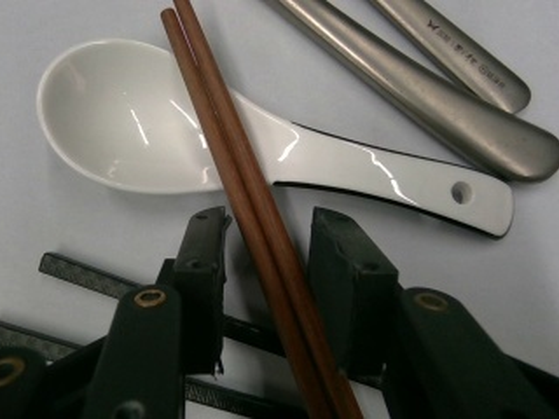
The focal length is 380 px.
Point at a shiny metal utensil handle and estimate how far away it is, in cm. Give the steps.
Position in the image: (498, 142)
Opposite edges: (311, 30), (552, 172)
Size in pixels = sqrt((552 - 311)^2 + (172 - 30)^2) = 280 px
Physical size ≈ 8.0 cm
Depth = focal length * physical size / size in pixels = 380 * 8.0 / 280 = 10.9 cm
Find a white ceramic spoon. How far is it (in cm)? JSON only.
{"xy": [116, 112], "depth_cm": 10.8}
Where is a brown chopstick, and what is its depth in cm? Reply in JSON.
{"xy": [289, 285], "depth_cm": 8.5}
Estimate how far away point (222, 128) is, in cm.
10.6
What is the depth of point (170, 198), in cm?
11.7
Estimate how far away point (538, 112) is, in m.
0.114
